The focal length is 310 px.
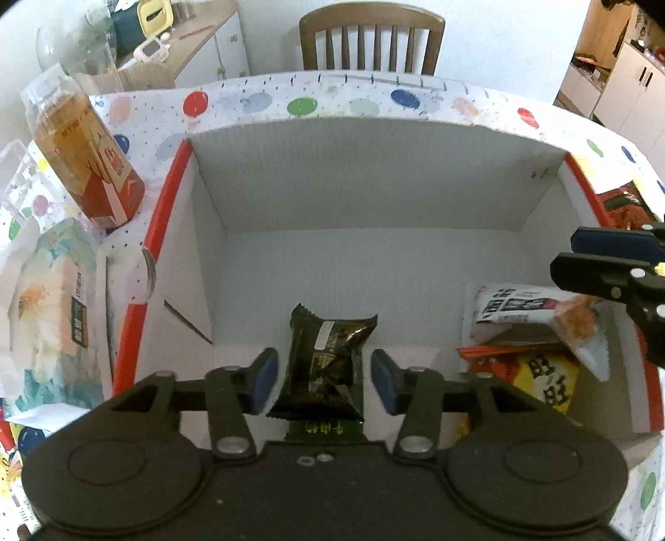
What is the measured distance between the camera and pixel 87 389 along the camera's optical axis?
14.9 centimetres

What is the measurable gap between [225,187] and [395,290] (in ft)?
0.48

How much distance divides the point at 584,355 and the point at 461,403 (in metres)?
0.09

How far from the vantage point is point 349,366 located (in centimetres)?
15.5

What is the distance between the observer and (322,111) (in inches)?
13.17

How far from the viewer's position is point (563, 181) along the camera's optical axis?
172mm

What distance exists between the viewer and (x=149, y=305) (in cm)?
12.4

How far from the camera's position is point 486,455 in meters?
0.05

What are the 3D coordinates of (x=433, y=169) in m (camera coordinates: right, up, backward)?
(0.074, 0.079, -0.195)

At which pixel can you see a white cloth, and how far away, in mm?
[344, 94], 353 mm

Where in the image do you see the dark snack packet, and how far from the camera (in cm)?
[326,354], 16.1 cm

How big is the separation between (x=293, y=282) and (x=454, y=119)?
0.30 meters

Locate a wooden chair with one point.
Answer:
(373, 15)

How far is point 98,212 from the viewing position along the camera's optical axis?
0.773ft

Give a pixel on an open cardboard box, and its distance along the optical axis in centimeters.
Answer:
(374,178), 20.4 centimeters

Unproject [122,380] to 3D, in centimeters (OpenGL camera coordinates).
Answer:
(-8.2, -3.9, -10.1)

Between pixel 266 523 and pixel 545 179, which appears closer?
pixel 266 523

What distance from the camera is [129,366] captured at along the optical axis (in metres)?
0.11

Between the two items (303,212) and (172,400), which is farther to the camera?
(303,212)

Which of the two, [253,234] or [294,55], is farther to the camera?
[294,55]

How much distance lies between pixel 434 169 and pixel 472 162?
0.092 feet
